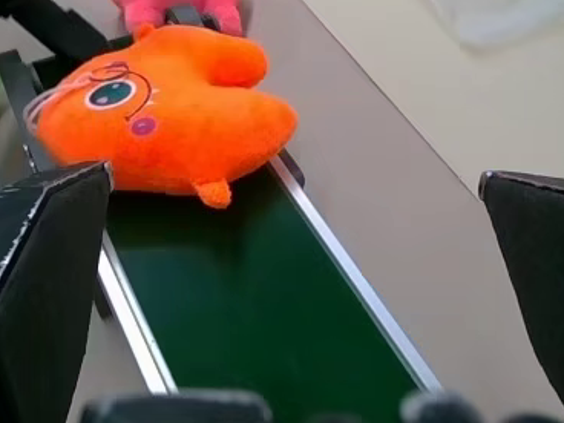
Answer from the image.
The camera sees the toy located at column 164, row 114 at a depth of 250 millimeters.
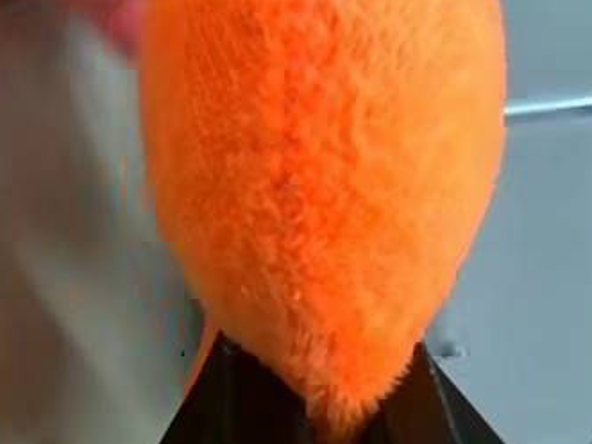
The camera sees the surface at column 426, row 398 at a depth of 69 millimeters.
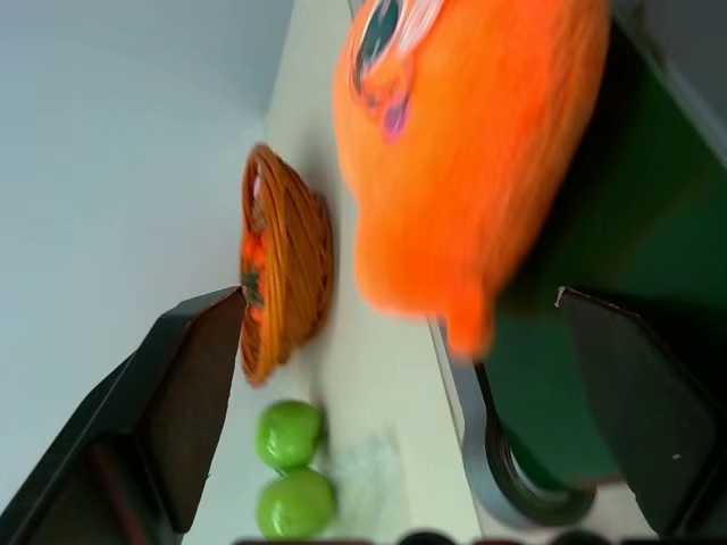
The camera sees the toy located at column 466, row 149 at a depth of 96 millimeters.
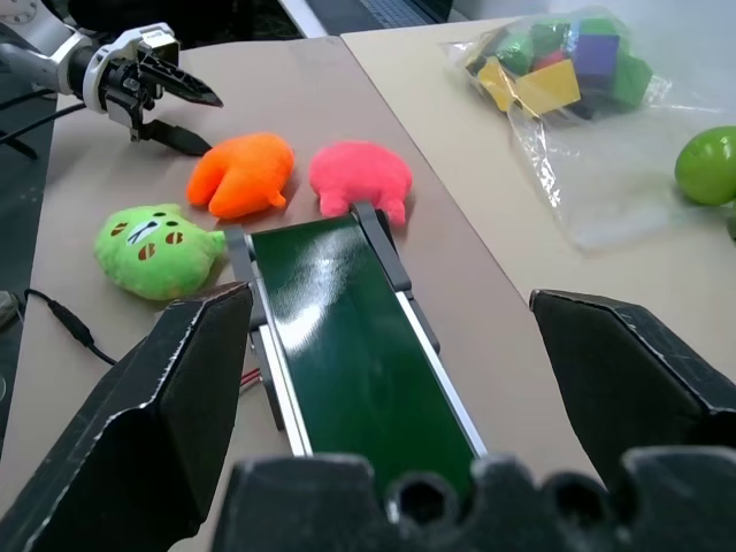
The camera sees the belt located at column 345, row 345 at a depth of 287 millimeters.
